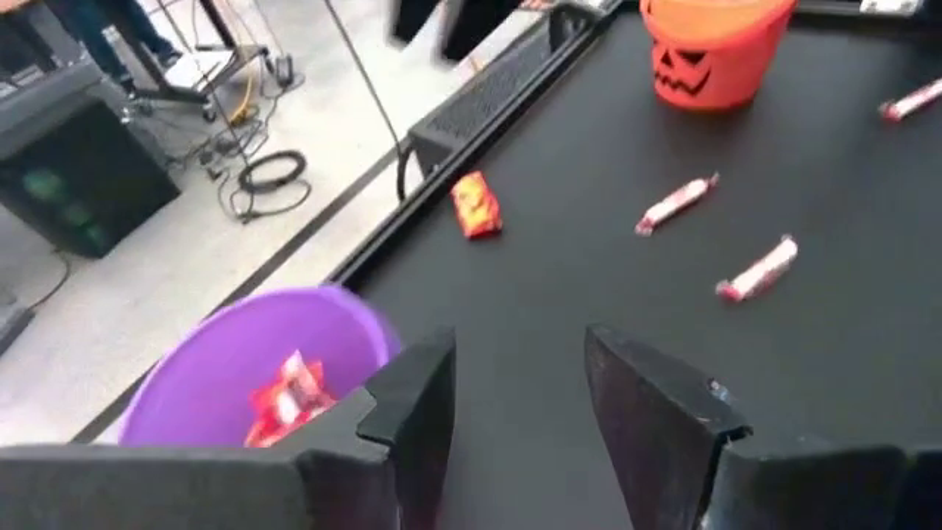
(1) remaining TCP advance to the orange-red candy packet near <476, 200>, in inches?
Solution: 13.9 inches.
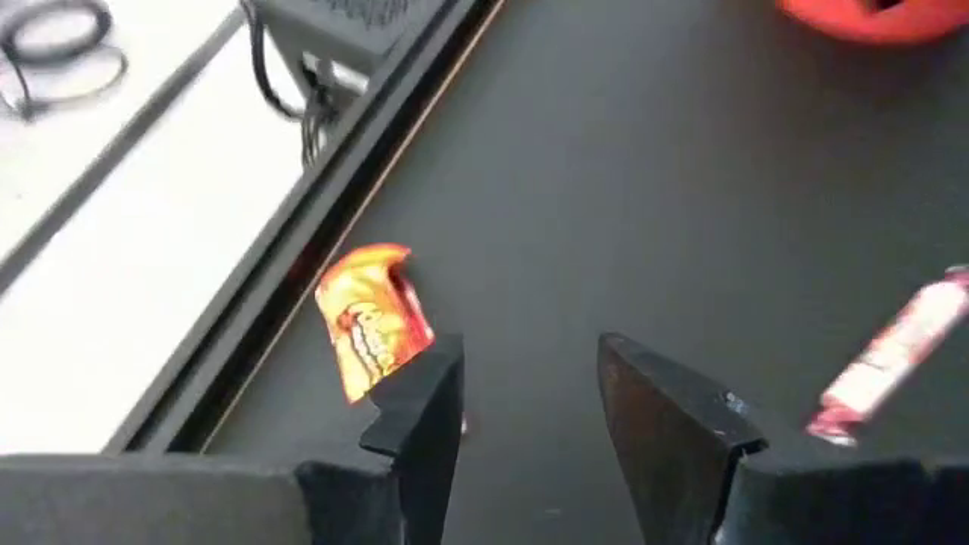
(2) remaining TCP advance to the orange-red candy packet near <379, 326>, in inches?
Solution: 2.1 inches.
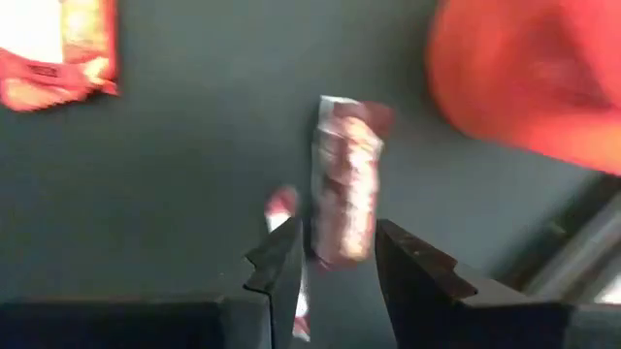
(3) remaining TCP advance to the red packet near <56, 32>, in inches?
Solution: 1.4 inches.
